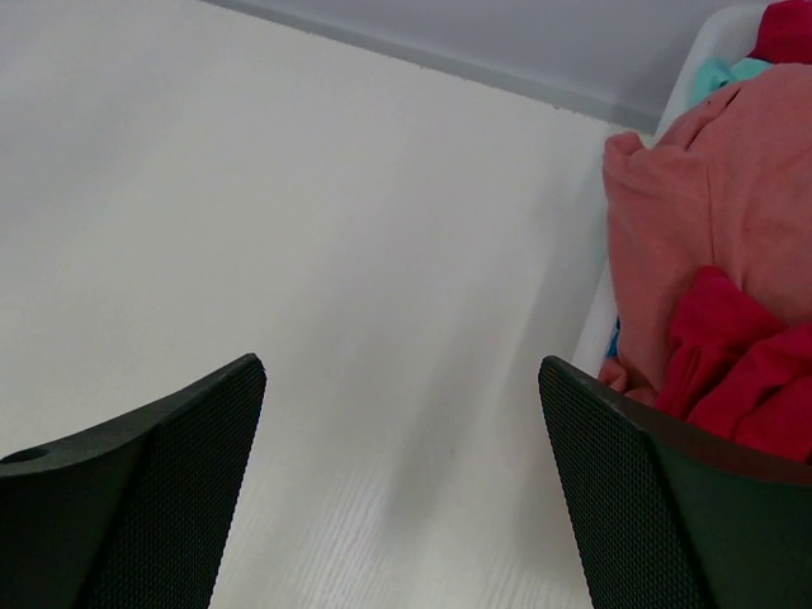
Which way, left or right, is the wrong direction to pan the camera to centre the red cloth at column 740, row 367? Left.
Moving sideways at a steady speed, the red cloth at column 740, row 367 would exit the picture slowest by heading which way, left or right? Left.
